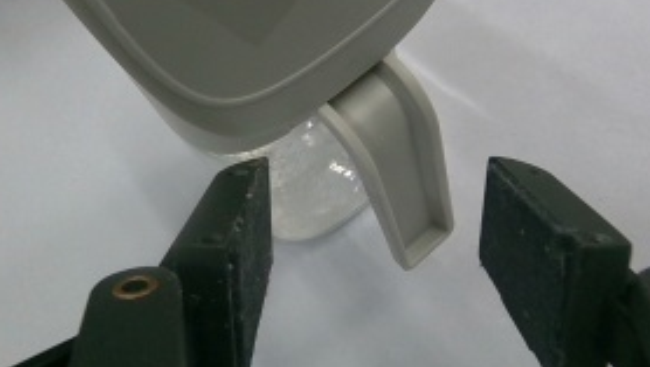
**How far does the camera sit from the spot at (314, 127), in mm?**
Around 223 mm.

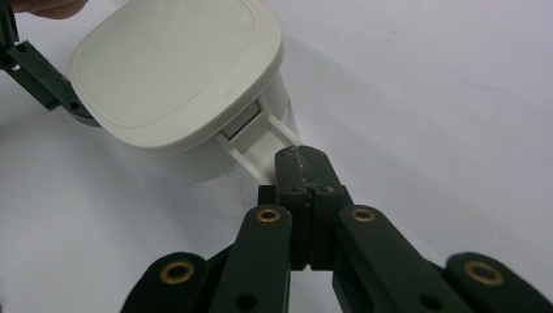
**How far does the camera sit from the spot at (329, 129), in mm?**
Around 207 mm.

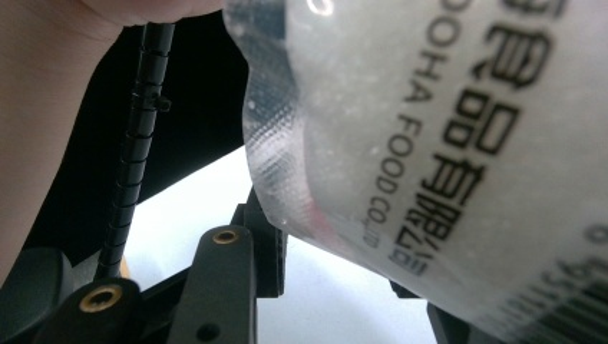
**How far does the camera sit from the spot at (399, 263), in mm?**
Around 63 mm.

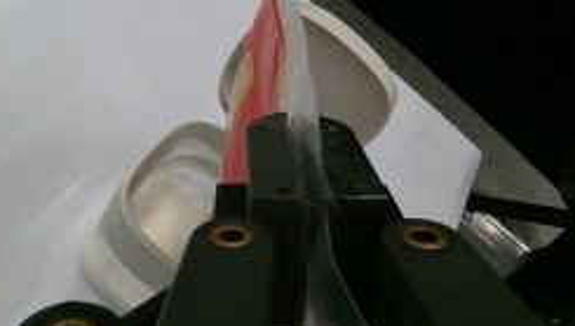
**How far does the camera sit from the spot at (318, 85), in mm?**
Around 227 mm.

